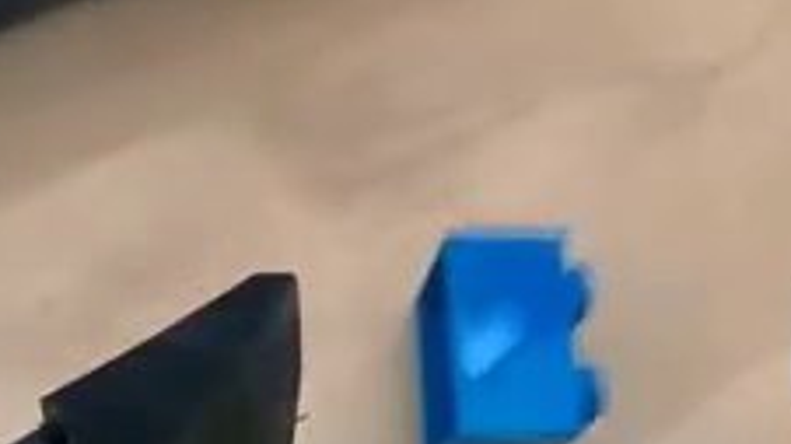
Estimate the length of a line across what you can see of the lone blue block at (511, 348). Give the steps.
True size: about 2.7 cm
Edge pixels: (419, 353), (580, 346)
Apparent size = sqrt((580 - 419)^2 + (353 - 346)^2) = 161 px
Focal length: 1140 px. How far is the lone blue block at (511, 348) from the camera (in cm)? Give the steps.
Depth = focal length * true size / apparent size = 1140 * 2.7 / 161 = 19.1 cm
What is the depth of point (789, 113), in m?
0.239
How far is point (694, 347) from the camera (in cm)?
21.3
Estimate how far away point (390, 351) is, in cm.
20.2
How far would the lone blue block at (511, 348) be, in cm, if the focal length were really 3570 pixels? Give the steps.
Depth = focal length * true size / apparent size = 3570 * 2.7 / 161 = 59.9 cm
